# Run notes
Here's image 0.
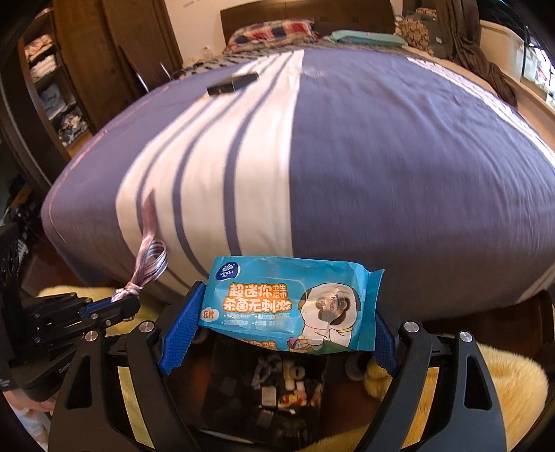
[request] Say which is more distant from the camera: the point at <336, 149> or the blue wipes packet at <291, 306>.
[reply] the point at <336, 149>
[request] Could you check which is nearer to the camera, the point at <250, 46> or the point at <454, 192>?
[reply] the point at <454, 192>
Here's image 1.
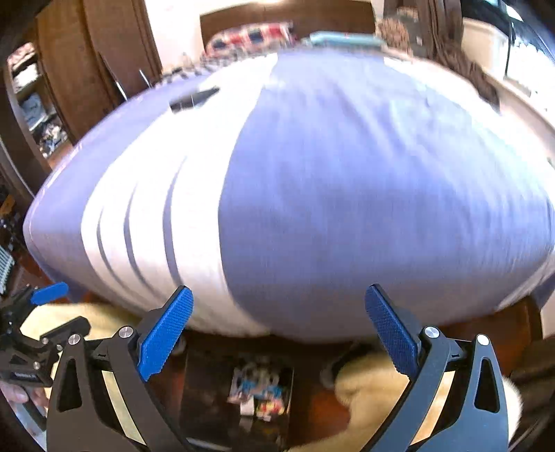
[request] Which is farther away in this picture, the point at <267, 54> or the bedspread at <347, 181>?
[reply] the point at <267, 54>
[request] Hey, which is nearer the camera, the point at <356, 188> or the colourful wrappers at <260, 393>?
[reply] the point at <356, 188>
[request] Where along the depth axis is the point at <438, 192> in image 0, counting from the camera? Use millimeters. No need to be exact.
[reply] 123 millimeters
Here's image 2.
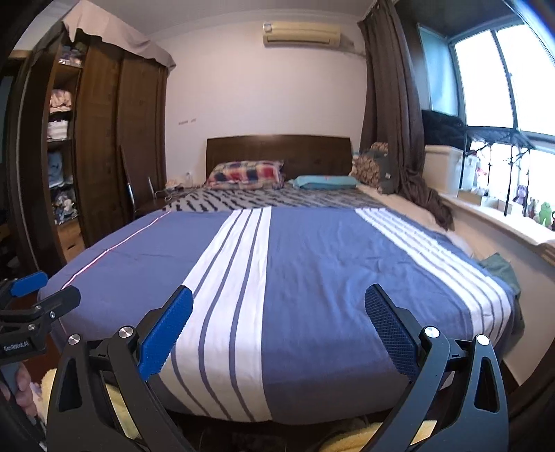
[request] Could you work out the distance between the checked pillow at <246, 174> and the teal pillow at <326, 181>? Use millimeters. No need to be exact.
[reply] 666 millimeters
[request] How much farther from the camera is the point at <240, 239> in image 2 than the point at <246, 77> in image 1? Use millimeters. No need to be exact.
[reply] 306 millimeters
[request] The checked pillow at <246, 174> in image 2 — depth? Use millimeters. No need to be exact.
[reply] 1739 millimeters
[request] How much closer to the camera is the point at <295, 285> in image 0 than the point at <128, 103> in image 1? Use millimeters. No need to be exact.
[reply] 562 millimeters
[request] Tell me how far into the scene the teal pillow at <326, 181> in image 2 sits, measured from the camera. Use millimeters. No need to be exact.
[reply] 1706 millimeters
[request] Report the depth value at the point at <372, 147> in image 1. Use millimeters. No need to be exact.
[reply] 155 millimeters
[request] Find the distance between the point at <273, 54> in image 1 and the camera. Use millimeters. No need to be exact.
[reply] 820 millimeters
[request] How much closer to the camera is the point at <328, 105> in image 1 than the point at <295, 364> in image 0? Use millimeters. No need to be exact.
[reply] 239 millimeters
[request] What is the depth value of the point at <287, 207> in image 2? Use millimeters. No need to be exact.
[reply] 1137 millimeters
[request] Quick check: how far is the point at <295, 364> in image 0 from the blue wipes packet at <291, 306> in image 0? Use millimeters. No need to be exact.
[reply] 471 millimeters
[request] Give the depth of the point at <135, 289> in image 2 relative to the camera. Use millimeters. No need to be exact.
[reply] 423 millimeters
